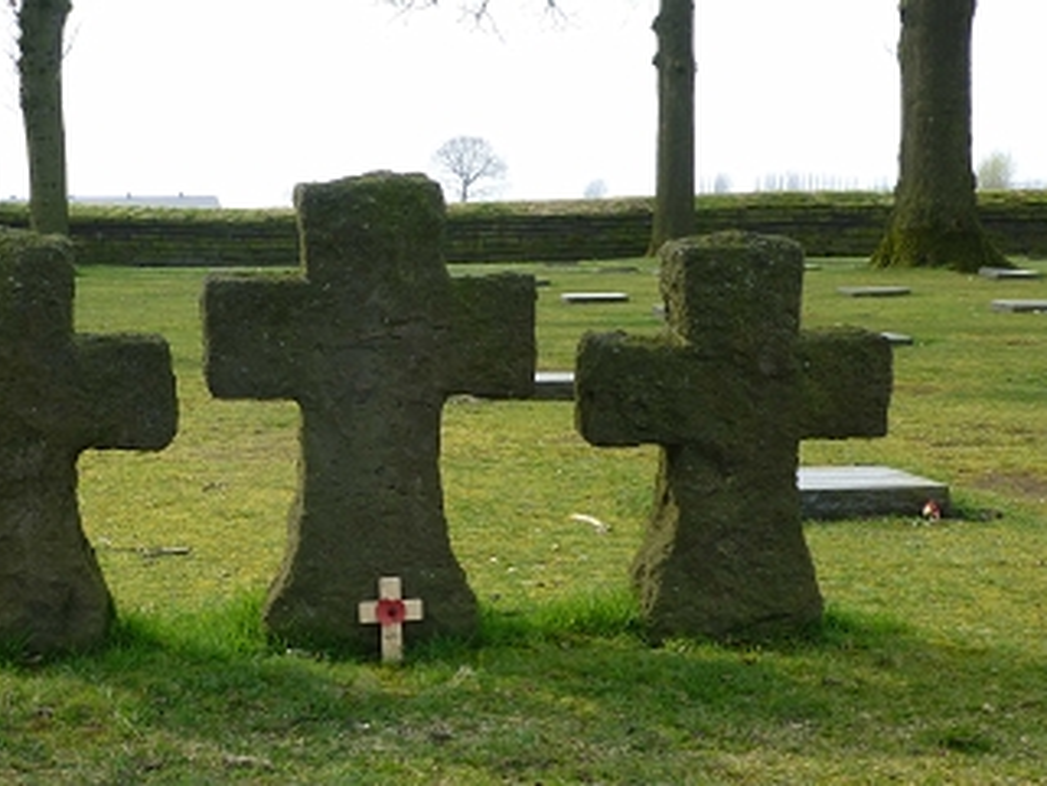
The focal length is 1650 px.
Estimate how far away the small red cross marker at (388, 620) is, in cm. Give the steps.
Opposite edges: (390, 576), (390, 664)
Physical span across the view ≈ 29.6 cm
Apparent span = 664 - 576 = 88 px
Distance from the camera = focal length * physical span / apparent span = 1650 * 29.6 / 88 = 555.0 cm
